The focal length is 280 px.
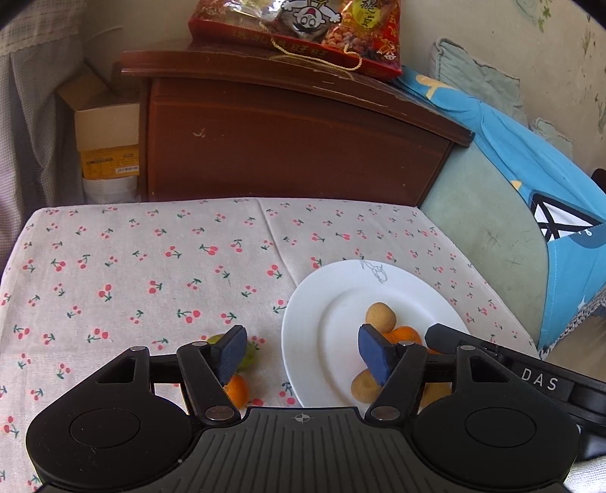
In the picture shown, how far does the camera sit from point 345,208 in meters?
0.383

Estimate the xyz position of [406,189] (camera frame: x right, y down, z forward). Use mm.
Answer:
(169, -121, 437)

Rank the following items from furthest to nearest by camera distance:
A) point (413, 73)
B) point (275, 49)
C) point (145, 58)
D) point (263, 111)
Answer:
point (413, 73)
point (275, 49)
point (263, 111)
point (145, 58)

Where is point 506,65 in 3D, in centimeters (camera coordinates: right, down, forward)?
(70.3, -68.5, 60.7)

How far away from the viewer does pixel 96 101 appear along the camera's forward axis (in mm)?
349

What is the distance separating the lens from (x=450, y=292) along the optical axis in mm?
327

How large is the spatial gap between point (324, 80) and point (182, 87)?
5.96 inches

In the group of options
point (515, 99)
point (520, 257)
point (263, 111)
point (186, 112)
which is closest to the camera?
point (186, 112)

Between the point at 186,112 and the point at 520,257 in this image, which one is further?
the point at 520,257

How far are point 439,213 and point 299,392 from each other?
401 mm

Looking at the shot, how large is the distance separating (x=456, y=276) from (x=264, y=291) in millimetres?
269

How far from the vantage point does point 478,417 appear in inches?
2.06

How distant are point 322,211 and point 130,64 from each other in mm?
291

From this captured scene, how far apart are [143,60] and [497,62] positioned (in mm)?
1025

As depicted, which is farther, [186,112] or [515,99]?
[515,99]

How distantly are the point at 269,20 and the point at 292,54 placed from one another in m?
0.077

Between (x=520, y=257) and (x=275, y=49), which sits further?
(x=275, y=49)

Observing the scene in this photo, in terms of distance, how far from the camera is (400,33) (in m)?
0.532

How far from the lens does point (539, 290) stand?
0.278 meters

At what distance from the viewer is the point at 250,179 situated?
0.345 metres

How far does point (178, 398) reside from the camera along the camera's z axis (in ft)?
0.507

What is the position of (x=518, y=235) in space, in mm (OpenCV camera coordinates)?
(299, -38, 311)

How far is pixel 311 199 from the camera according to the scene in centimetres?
37.6
